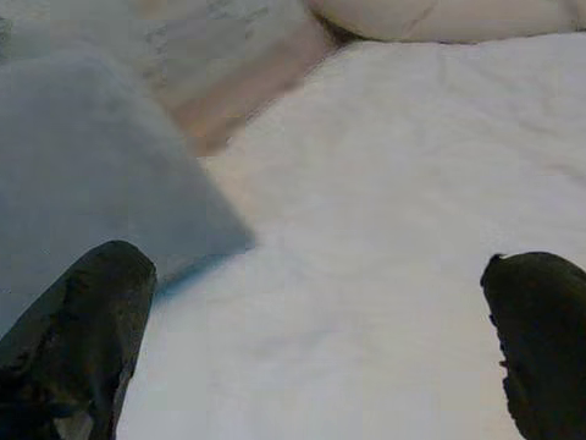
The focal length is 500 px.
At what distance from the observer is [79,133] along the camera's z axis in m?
0.38

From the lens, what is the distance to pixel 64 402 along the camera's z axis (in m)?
0.06

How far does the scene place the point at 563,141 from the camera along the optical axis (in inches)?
23.27

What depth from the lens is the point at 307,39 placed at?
102.9 cm

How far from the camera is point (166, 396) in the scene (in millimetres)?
346

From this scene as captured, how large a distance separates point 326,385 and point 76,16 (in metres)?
0.50

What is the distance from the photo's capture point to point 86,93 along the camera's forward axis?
398 millimetres

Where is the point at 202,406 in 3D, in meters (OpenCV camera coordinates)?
(-0.062, 0.128, 0.335)

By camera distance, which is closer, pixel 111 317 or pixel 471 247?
pixel 111 317

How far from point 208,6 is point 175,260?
503 mm

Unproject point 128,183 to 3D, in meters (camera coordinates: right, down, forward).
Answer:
(-0.133, -0.029, 0.399)

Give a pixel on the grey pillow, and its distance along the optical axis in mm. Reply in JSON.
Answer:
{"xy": [17, 174], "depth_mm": 348}

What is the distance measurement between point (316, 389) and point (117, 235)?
0.636ft

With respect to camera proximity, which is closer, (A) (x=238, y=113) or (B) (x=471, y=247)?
(B) (x=471, y=247)

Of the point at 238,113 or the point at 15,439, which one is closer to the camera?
the point at 15,439

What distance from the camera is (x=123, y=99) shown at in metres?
0.42

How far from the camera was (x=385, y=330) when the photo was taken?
374 millimetres

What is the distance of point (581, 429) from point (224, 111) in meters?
0.76
